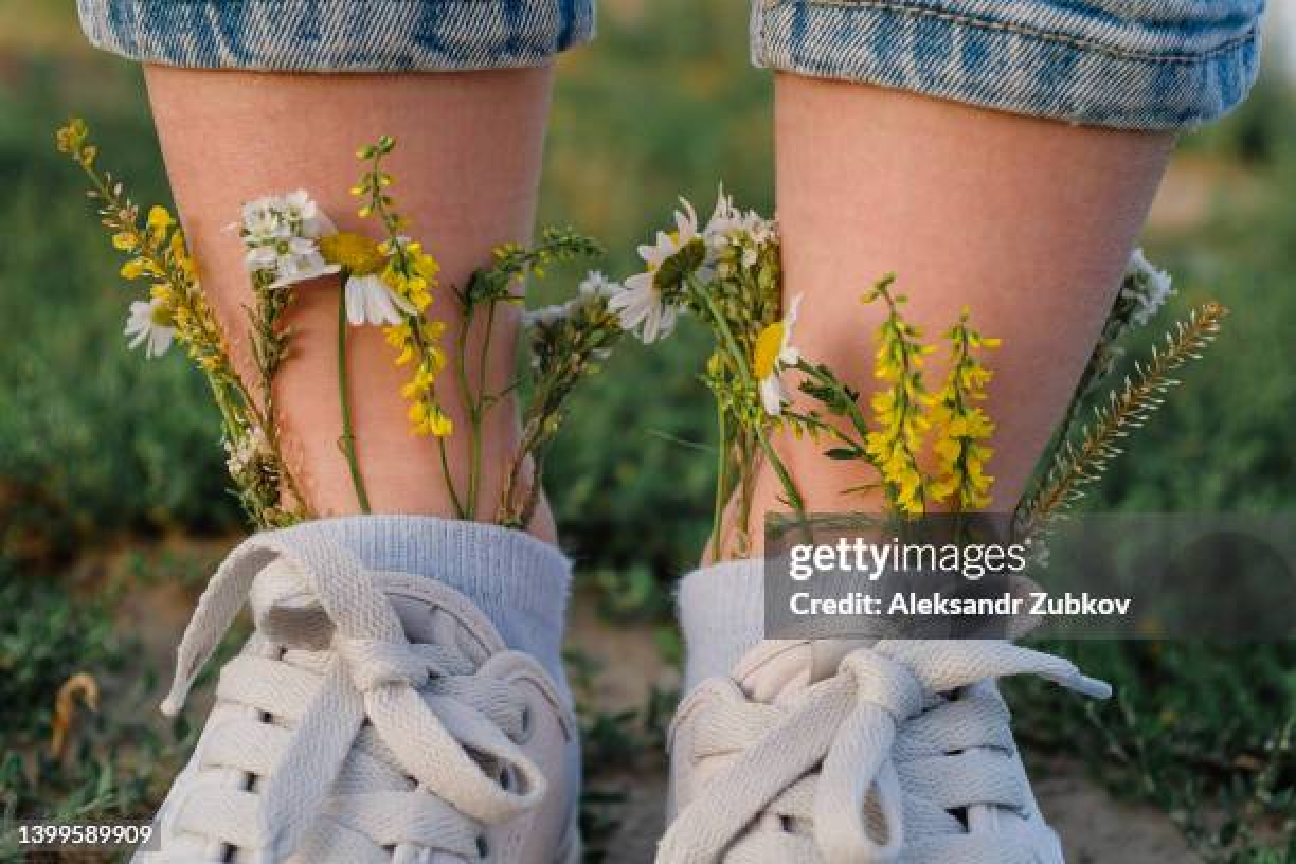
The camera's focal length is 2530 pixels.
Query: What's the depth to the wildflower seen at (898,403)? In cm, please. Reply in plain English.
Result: About 70.2 cm from the camera.
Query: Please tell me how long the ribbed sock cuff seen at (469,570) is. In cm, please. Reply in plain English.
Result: About 8.7 cm, I think.
